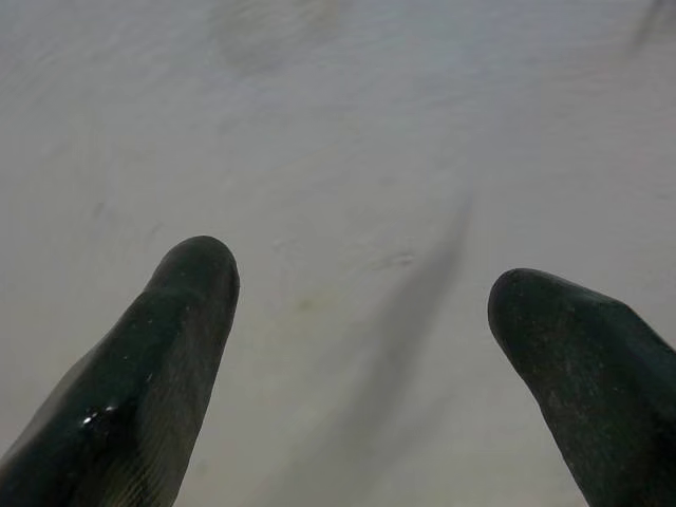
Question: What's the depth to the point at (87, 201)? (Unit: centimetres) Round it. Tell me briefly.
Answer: From the viewpoint of this photo, the point at (87, 201) is 22 centimetres away.

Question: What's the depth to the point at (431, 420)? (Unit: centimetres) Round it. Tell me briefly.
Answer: From the viewpoint of this photo, the point at (431, 420) is 40 centimetres away.

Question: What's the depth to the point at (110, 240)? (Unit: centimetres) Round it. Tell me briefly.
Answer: From the viewpoint of this photo, the point at (110, 240) is 24 centimetres away.

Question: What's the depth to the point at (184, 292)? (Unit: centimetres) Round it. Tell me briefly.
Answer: From the viewpoint of this photo, the point at (184, 292) is 8 centimetres away.

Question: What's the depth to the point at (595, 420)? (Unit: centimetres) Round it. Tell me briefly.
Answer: From the viewpoint of this photo, the point at (595, 420) is 7 centimetres away.

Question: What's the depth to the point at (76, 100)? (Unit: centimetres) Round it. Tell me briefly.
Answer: From the viewpoint of this photo, the point at (76, 100) is 19 centimetres away.

